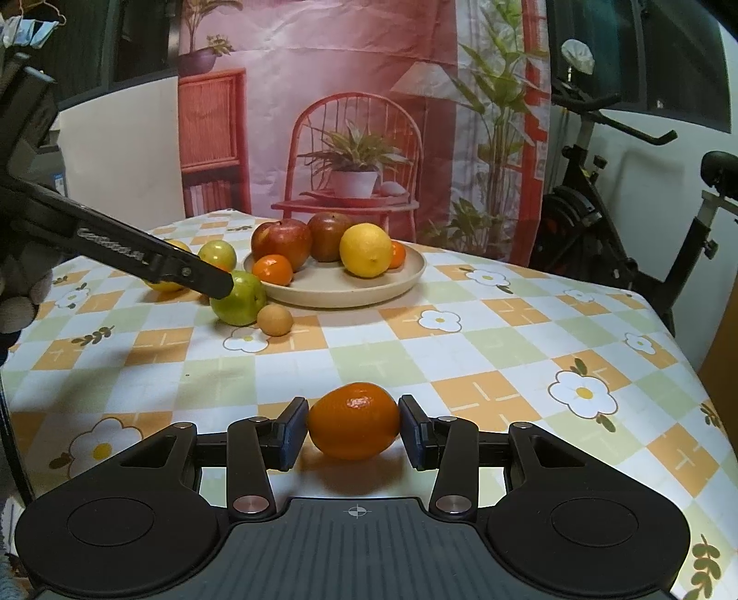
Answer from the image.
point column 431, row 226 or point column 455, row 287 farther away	point column 431, row 226
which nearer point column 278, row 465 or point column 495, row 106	point column 278, row 465
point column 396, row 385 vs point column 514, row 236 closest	point column 396, row 385
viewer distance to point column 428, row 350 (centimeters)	25.3
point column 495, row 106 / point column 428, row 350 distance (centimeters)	107.3
